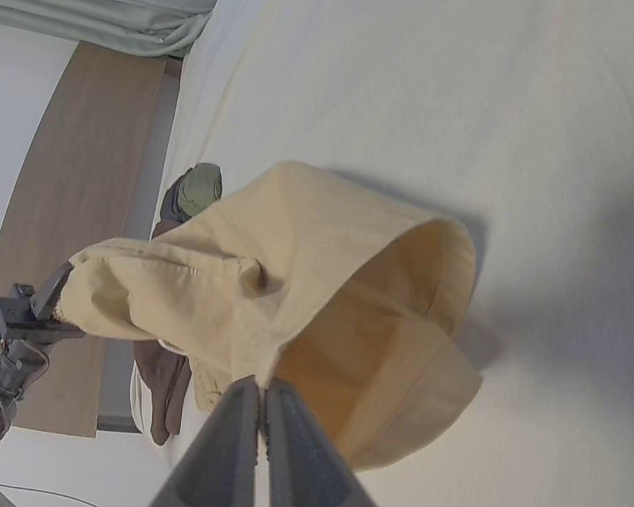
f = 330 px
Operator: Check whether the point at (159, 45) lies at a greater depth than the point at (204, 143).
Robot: yes
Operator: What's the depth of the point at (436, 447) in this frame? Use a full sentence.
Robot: In this image, the depth of the point at (436, 447) is roughly 17.7 cm.
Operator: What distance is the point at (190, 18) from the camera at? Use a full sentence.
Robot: The distance from the camera to the point at (190, 18) comes out to 101.0 cm.
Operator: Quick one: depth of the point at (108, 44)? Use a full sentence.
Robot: The camera sees the point at (108, 44) at a depth of 95.8 cm.
